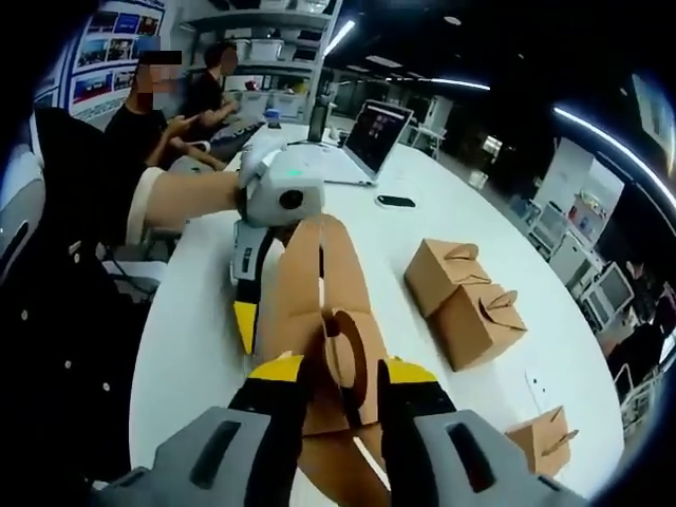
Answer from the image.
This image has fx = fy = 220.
### depth of the spot at (489, 156)
A. 287.6 inches
B. 149.6 inches
B

### What is the Euclidean distance between the spot at (390, 346) and the spot at (476, 373)?
A. 20.6 inches
B. 10.9 inches
C. 5.8 inches
C

### Which one's further back, the spot at (481, 129) or the spot at (165, 279)?
A. the spot at (165, 279)
B. the spot at (481, 129)
B

### What's the distance to the spot at (214, 290) from the camera position?
A. 4.9 inches
B. 10.6 inches
C. 2.2 inches
D. 23.1 inches
B

### Could you check which is nearer to the camera, the spot at (427, 230) or the spot at (390, 346)?
A. the spot at (427, 230)
B. the spot at (390, 346)
B

### Say the depth of the spot at (476, 373).
A. 24.9 inches
B. 9.9 inches
C. 15.7 inches
B

